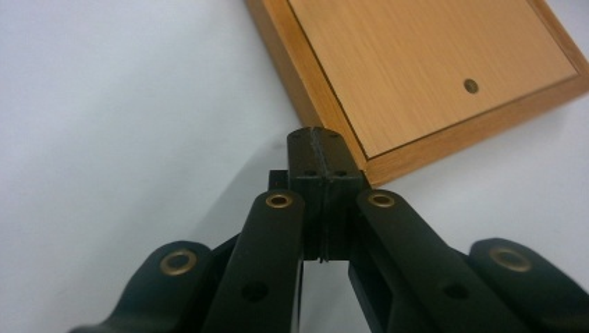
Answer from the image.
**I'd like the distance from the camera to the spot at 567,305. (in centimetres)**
4.8 centimetres

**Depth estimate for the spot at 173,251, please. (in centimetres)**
6.1 centimetres

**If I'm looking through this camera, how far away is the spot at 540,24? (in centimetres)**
13.5 centimetres

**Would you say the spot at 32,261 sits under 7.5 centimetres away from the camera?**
no

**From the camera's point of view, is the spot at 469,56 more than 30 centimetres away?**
no

